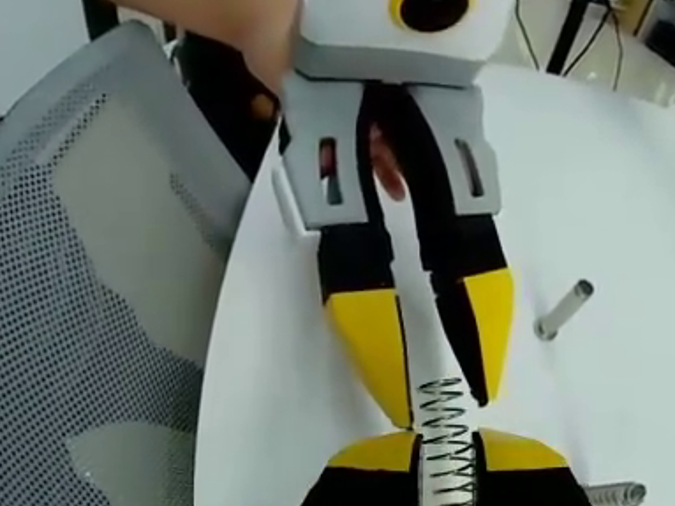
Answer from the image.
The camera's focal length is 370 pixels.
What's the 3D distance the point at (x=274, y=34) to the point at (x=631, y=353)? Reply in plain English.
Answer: Around 11.8in.
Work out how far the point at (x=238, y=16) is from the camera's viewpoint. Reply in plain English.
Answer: 6.4in.
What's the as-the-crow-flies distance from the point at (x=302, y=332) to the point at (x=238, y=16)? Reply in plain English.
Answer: It comes to 7.3in.
